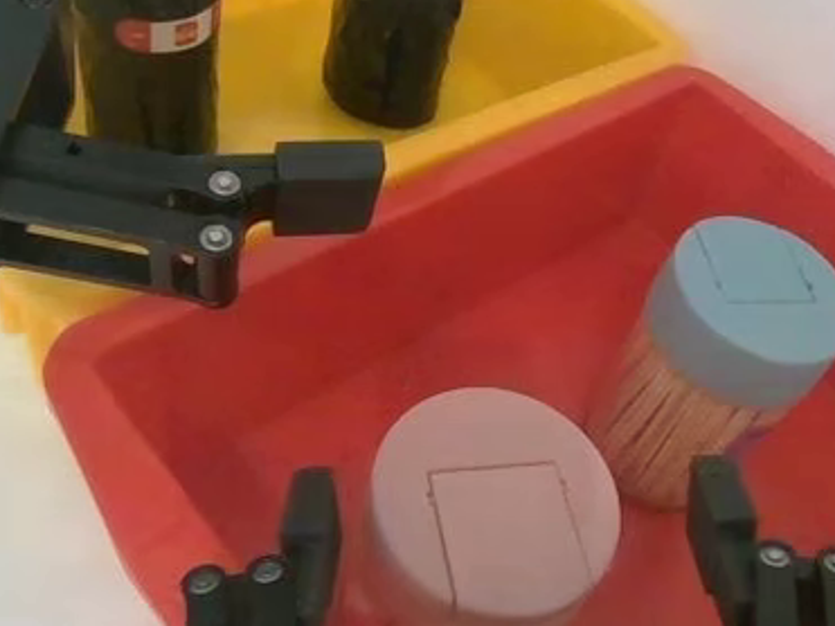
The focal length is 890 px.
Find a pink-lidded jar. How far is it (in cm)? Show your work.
Location: (491, 501)
Opposite edges: (366, 529), (590, 587)
Size in pixels = √((590 − 366)² + (587 − 529)²) = 231 px
True size ≈ 4.2 cm
Distance = focal length × true size ÷ size in pixels = 890 × 4.2 ÷ 231 = 16.2 cm
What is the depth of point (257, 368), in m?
0.23
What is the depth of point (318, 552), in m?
0.14
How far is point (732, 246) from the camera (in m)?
0.23
